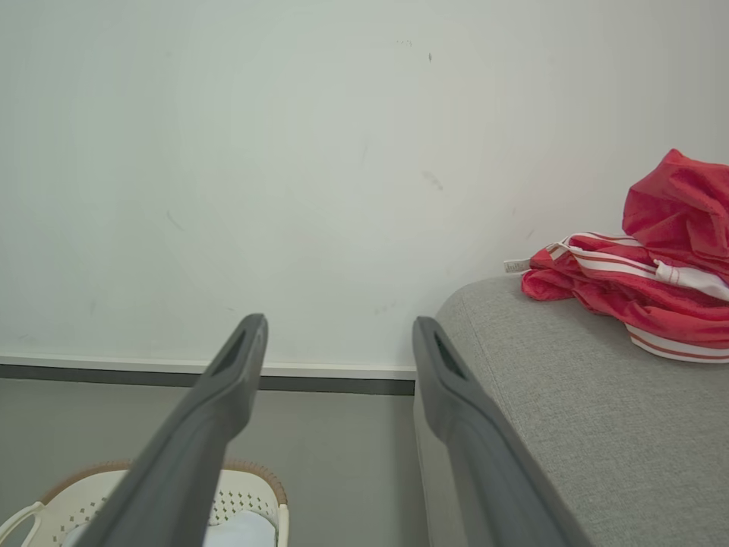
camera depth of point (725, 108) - 53 centimeters
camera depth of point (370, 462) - 62 centimeters
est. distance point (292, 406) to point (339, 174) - 46 centimeters
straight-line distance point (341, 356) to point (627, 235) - 51 centimeters
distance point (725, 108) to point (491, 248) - 37 centimeters
